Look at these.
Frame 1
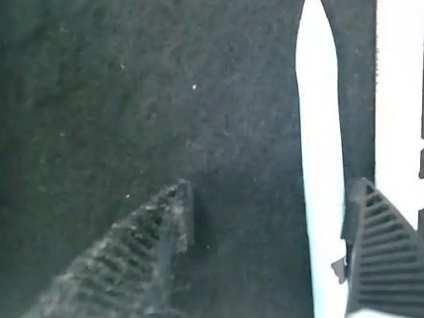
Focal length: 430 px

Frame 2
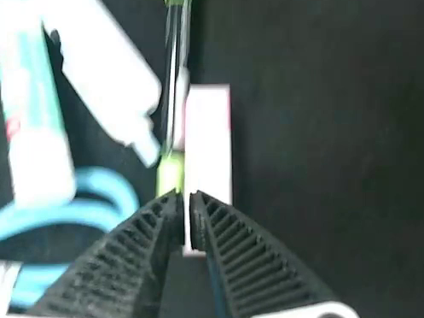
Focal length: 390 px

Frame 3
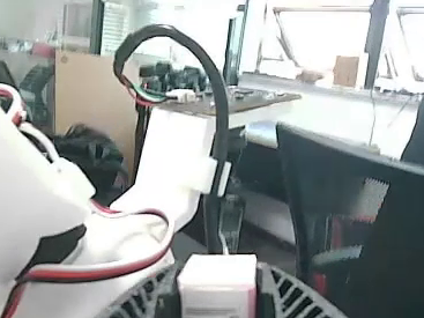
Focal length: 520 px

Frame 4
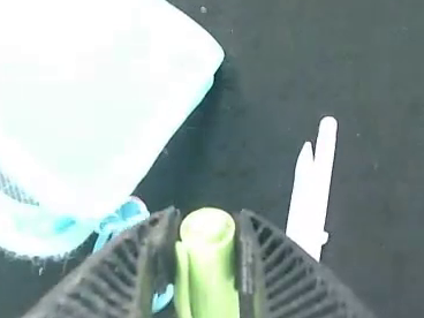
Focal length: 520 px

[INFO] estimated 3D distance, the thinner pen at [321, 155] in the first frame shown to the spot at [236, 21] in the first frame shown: 4.7 cm
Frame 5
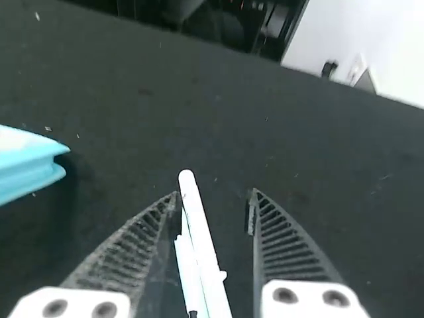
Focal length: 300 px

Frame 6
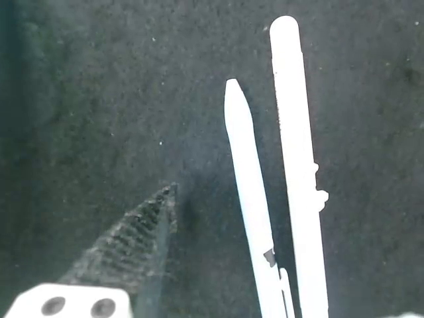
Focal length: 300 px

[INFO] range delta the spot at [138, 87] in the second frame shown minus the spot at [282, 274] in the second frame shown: 6.7 cm
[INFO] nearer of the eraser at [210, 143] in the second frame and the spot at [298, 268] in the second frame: the spot at [298, 268] in the second frame
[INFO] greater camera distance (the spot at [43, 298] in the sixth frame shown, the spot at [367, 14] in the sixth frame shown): the spot at [367, 14] in the sixth frame shown
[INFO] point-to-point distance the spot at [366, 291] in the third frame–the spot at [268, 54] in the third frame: 244.5 cm
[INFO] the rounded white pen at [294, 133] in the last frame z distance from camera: 13.5 cm
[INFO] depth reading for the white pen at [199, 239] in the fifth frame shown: 13.2 cm
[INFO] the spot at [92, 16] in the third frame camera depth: 307.6 cm
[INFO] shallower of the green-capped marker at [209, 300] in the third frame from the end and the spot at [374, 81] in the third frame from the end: the green-capped marker at [209, 300] in the third frame from the end
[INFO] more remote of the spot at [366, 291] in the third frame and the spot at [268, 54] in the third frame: the spot at [268, 54] in the third frame
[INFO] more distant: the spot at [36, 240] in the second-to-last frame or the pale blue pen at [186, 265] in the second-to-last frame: the spot at [36, 240] in the second-to-last frame
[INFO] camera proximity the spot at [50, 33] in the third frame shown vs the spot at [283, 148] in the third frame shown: the spot at [283, 148] in the third frame shown
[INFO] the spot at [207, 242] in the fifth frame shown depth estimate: 13.2 cm
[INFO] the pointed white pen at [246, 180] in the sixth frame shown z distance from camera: 13.4 cm
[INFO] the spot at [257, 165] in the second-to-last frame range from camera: 24.9 cm
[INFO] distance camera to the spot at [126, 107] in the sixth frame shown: 13.2 cm
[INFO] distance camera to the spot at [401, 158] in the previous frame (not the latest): 28.5 cm
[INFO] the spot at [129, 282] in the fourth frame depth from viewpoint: 10.4 cm
